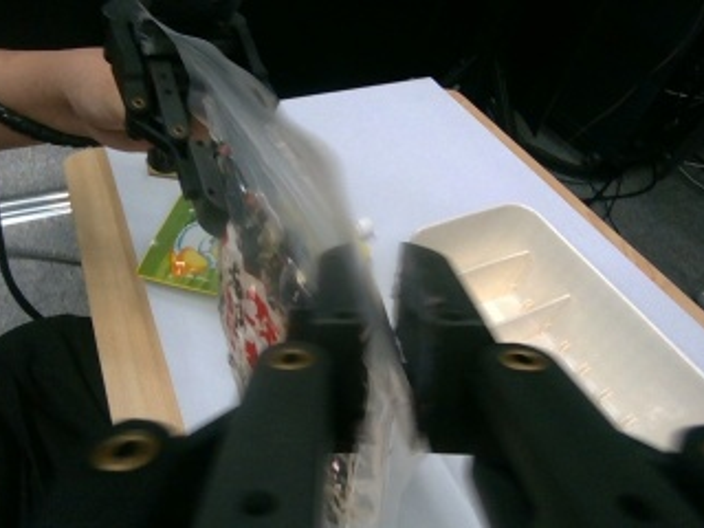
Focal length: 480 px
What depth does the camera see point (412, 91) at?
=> 73.0 cm
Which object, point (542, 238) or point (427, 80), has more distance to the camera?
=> Point (427, 80)
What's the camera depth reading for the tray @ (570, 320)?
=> 42.8 cm
